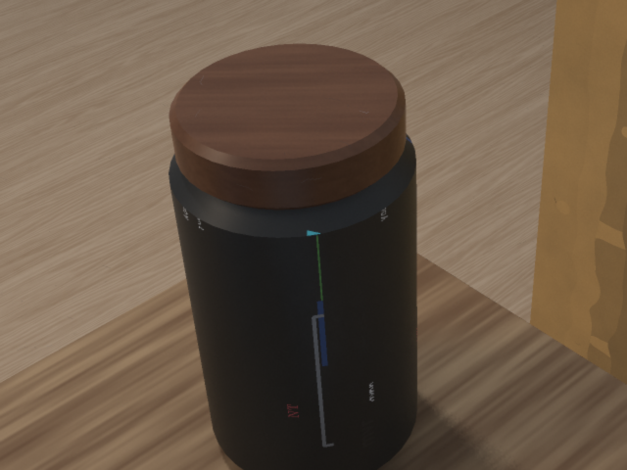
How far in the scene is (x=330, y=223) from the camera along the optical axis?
0.266 meters

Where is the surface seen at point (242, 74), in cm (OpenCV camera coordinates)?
(-1.9, -4.3, 28.9)

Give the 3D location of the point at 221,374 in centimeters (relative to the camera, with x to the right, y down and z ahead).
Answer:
(-2.6, 4.0, 30.9)

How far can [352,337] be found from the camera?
290 millimetres

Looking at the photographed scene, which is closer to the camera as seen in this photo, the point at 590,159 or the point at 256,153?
the point at 256,153

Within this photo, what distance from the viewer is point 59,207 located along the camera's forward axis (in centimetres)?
203.6

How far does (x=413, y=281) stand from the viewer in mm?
305

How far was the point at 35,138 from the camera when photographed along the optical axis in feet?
7.324

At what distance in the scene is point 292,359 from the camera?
0.291 metres

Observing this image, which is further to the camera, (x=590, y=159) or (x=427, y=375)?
(x=590, y=159)

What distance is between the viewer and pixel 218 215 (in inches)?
10.65

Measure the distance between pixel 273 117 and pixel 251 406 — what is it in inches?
3.42

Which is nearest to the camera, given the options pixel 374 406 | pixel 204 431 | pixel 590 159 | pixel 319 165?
pixel 319 165

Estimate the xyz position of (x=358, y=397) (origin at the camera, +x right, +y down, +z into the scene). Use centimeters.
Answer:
(1.3, 4.6, 30.5)

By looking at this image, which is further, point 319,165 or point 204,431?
point 204,431

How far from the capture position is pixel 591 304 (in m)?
0.594

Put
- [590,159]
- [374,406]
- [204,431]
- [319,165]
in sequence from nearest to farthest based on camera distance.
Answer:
[319,165] < [374,406] < [204,431] < [590,159]

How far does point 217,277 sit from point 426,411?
0.105m

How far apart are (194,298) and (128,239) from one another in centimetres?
166.9

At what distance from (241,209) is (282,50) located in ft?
0.180

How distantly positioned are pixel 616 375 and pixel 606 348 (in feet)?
0.057

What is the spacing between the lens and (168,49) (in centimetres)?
250.3

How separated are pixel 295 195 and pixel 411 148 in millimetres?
45
